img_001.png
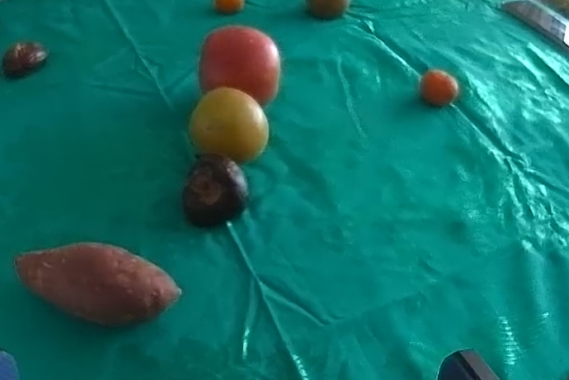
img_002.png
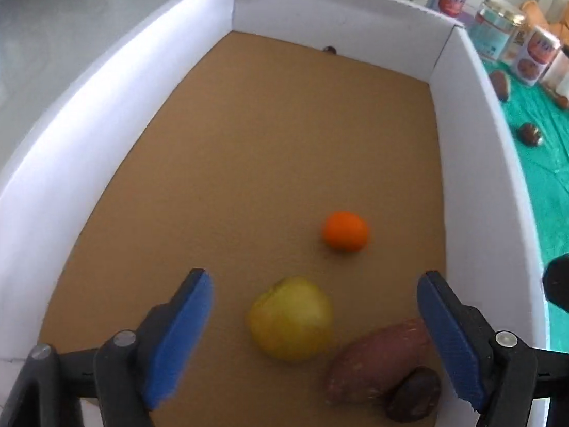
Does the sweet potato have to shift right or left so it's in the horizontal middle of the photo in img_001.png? Right
